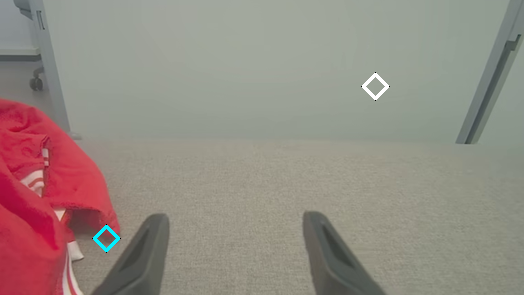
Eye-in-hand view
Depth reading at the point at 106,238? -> 28.1 cm
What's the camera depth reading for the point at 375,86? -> 83.0 cm
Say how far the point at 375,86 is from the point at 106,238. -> 71.3 cm
